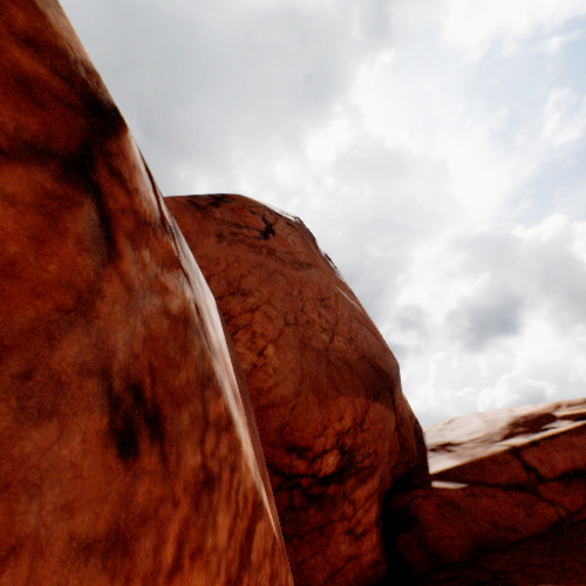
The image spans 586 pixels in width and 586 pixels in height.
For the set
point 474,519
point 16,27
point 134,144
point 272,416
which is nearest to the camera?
point 16,27

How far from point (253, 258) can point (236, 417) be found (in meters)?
6.89

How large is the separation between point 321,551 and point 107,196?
9.34 m

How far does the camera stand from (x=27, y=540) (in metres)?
1.12

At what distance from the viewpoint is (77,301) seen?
1461mm

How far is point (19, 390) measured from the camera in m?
1.17

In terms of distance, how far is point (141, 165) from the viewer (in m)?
2.06

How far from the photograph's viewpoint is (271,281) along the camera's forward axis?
9490 millimetres

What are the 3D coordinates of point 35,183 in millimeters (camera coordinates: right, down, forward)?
(-972, -414, 1426)

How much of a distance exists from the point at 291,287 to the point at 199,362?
8023 millimetres

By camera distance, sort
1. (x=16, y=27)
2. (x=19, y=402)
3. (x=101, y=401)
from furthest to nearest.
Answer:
(x=16, y=27) → (x=101, y=401) → (x=19, y=402)

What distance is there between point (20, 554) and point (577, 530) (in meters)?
12.1

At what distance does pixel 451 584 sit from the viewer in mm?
8099

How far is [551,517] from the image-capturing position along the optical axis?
956 centimetres

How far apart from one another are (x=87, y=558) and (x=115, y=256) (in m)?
1.17

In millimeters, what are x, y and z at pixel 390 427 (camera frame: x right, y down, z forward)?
(2818, 3862, 10762)

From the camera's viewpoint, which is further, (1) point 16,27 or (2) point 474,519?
(2) point 474,519

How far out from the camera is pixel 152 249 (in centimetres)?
204

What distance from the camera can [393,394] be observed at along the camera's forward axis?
1121 centimetres

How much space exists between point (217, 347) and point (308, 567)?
7688 mm

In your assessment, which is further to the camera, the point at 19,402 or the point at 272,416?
the point at 272,416

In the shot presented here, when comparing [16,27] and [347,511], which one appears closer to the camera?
[16,27]

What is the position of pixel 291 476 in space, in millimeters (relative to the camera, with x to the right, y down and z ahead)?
(-37, 4067, 8313)
